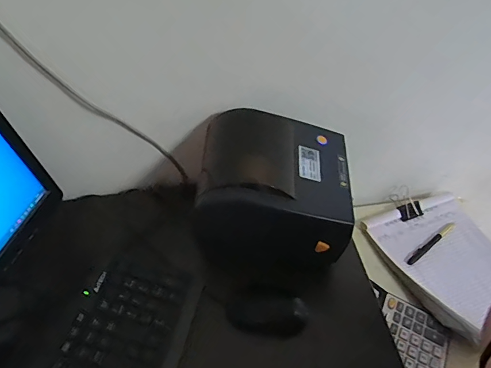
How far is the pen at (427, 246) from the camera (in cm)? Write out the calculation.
Opposite edges: (407, 264), (453, 223)
True size across the view ≈ 12.1 cm
Apparent size = √((453 − 407)² + (264 − 223)²) = 62 px
Focal length ≈ 410 px
Depth = focal length × true size ÷ apparent size = 410 × 12.1 ÷ 62 = 80.0 cm
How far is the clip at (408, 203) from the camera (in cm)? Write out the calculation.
Opposite edges: (395, 186), (414, 218)
True size across the view ≈ 7.8 cm
Apparent size = √((414 − 395)² + (218 − 186)²) = 37 px
Depth = focal length × true size ÷ apparent size = 410 × 7.8 ÷ 37 = 86.4 cm
